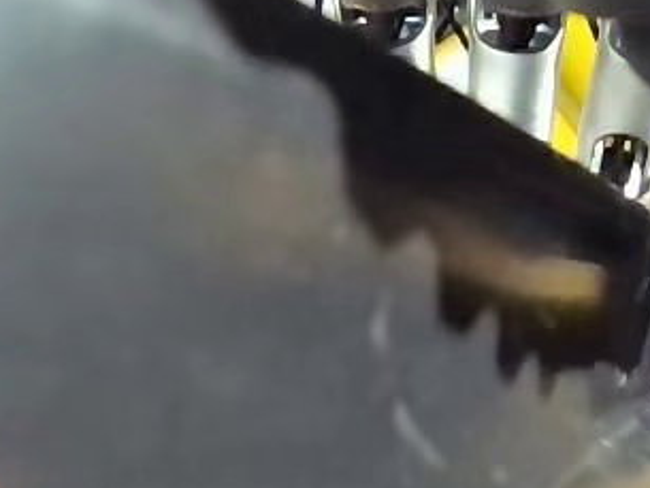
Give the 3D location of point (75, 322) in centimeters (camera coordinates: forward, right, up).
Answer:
(7.4, -2.5, -0.8)

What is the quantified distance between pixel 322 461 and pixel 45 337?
0.04 m

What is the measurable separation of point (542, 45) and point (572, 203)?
3.5cm

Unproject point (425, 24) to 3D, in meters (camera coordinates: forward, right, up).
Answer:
(0.121, 0.018, 0.038)

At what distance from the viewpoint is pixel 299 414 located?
0.289 ft

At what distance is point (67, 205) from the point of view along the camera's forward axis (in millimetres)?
73

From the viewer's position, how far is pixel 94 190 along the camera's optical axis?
0.07m

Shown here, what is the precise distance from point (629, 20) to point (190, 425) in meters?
0.07

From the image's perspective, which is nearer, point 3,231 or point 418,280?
point 3,231

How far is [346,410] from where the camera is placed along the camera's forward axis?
3.63 inches

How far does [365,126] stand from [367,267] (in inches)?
0.73

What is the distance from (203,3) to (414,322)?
49mm

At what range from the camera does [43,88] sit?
0.235ft

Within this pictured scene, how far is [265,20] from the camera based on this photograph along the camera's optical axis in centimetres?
8.2

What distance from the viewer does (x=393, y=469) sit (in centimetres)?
9.7

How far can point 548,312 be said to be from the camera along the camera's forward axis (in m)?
0.11

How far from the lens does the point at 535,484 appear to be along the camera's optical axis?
0.12 meters

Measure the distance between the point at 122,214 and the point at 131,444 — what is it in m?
0.03

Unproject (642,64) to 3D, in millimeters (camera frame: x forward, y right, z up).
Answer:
(81, 39, 22)
